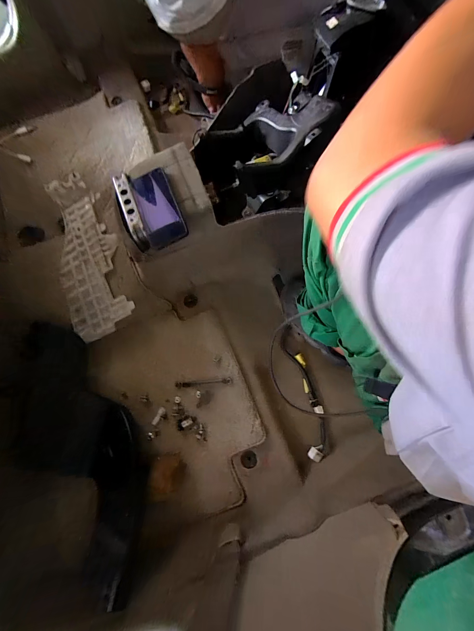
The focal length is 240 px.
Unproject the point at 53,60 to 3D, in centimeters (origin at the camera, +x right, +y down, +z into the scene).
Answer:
(-55.4, -77.3, 73.8)

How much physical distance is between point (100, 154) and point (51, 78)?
1.029ft

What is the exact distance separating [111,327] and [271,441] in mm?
461

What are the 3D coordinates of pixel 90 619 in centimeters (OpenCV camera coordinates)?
(-24.2, 50.1, 40.1)

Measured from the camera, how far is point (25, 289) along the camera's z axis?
1.935 feet

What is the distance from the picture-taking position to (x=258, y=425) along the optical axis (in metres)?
0.54

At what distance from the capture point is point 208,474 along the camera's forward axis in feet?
1.78

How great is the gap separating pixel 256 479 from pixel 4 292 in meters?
0.71

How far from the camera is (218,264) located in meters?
0.59

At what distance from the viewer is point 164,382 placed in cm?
59.5

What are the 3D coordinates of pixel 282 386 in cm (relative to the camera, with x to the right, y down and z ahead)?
(11.6, 18.1, 61.6)

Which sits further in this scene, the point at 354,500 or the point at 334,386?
the point at 334,386

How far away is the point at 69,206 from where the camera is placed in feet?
2.15

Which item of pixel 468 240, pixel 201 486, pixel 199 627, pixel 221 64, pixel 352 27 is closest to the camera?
pixel 468 240

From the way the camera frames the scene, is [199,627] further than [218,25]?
No

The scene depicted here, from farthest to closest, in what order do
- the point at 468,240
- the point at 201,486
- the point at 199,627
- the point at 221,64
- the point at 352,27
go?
the point at 221,64 > the point at 201,486 > the point at 352,27 > the point at 199,627 > the point at 468,240

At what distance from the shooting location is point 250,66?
26.90 inches

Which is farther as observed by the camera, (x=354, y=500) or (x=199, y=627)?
(x=354, y=500)

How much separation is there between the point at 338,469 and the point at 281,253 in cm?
49.3

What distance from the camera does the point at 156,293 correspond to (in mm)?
620

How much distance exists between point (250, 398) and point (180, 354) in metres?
0.20

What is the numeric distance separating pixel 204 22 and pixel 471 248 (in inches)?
31.41

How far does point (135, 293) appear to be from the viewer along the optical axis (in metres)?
0.61
